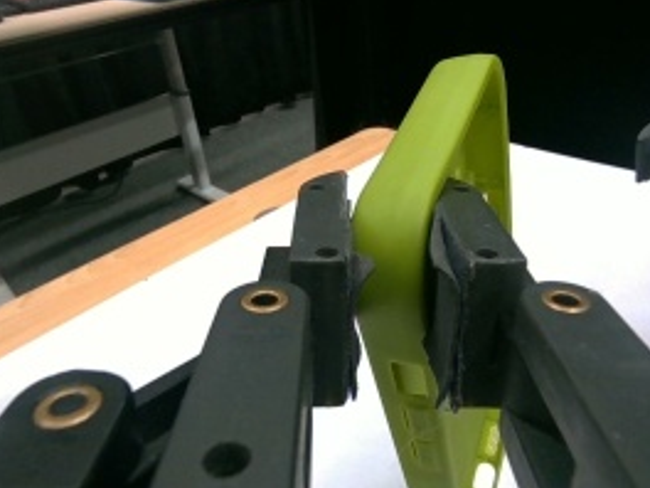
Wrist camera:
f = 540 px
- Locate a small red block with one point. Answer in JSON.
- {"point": null}
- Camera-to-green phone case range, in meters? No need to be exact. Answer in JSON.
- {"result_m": 0.1}
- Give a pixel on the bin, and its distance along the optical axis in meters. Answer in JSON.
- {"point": null, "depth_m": null}
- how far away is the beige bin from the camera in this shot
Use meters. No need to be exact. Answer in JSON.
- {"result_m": null}
